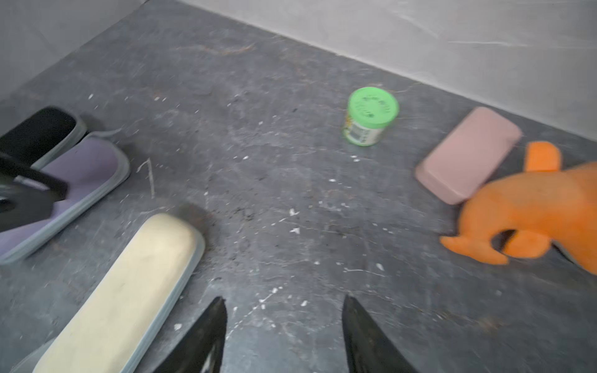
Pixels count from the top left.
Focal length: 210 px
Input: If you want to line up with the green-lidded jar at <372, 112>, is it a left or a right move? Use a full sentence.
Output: From the hand's current position, the green-lidded jar at <372, 112> is to the right.
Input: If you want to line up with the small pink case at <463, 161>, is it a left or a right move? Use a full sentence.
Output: From the hand's current position, the small pink case at <463, 161> is to the right.
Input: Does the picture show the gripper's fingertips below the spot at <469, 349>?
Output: No.
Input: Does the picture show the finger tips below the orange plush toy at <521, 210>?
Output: Yes.
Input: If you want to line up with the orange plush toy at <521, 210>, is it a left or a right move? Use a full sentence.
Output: From the hand's current position, the orange plush toy at <521, 210> is to the right.
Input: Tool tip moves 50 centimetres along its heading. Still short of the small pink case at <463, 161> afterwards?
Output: no
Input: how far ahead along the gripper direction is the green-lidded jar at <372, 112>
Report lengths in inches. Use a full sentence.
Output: The green-lidded jar at <372, 112> lies ahead of the gripper tips, along the gripper axis, by 10 inches.
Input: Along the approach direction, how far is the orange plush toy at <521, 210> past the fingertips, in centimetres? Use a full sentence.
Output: To be level with the orange plush toy at <521, 210>, the gripper must still advance 14 centimetres.
